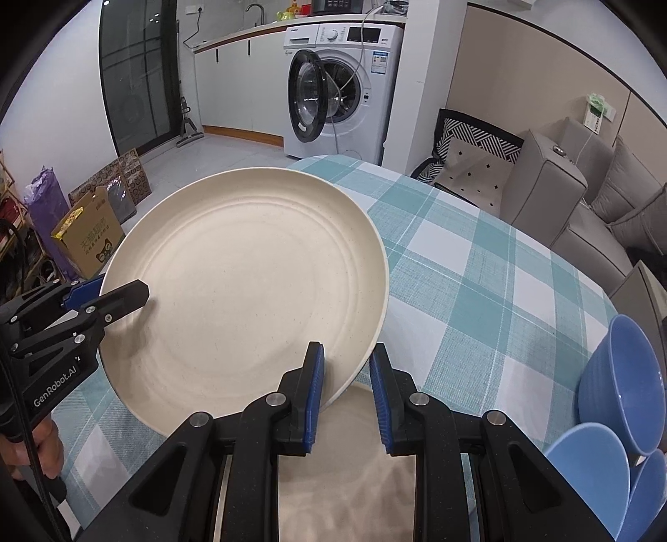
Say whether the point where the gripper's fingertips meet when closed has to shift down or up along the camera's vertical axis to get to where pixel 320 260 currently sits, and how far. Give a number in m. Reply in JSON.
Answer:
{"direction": "up", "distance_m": 0.055}

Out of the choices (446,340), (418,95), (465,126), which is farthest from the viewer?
(465,126)

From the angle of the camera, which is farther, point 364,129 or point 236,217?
point 364,129

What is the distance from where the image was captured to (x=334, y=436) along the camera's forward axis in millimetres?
163

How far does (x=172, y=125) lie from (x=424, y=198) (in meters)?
2.34

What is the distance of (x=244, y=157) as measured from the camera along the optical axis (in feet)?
4.66

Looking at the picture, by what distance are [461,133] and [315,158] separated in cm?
128.8

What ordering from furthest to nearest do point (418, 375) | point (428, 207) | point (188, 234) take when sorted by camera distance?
point (428, 207) → point (418, 375) → point (188, 234)

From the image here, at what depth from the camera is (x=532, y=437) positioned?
0.16 m

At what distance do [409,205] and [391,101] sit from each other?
0.92 metres

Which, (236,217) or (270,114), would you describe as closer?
(236,217)

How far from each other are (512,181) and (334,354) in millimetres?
1397

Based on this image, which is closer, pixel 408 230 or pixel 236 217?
pixel 236 217

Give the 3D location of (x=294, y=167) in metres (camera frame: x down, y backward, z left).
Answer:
(-0.214, -0.411, 0.090)

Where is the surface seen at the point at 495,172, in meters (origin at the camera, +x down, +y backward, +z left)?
(-0.721, -1.274, -0.929)

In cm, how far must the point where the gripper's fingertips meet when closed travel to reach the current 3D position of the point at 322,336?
2.0

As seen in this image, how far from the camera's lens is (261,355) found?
13.7 centimetres

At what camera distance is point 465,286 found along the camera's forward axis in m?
0.27

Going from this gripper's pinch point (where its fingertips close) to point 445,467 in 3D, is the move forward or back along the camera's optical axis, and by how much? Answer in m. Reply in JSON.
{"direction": "back", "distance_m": 0.082}

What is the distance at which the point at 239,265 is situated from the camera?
0.543 feet

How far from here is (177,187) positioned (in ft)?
3.92

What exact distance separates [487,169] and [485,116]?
0.34m

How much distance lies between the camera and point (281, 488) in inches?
5.33

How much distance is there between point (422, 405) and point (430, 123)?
4.735ft

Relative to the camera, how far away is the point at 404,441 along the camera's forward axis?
63mm

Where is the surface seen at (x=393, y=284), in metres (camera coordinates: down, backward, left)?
(-0.004, -0.265, -0.050)

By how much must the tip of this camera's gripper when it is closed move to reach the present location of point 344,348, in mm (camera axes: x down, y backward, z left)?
(-6, -1, 2)
